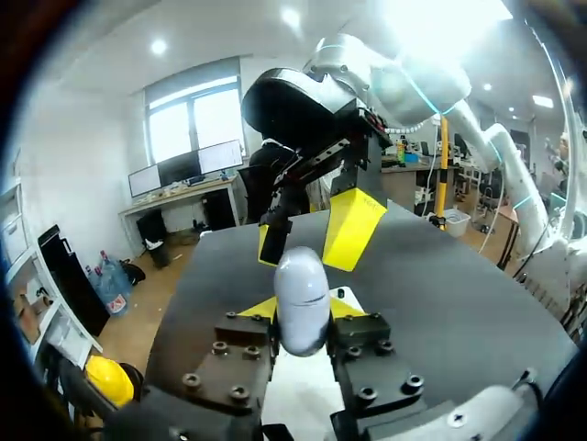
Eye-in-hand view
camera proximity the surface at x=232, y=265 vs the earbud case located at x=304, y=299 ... the earbud case located at x=304, y=299
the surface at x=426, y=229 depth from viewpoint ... 44.5 centimetres
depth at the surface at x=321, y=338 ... 8.3 centimetres
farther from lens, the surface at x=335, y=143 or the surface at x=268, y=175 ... the surface at x=268, y=175
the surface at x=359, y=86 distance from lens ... 17.1 centimetres
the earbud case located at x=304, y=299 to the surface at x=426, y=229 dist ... 49.9 centimetres
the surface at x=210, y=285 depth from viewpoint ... 35.0 centimetres
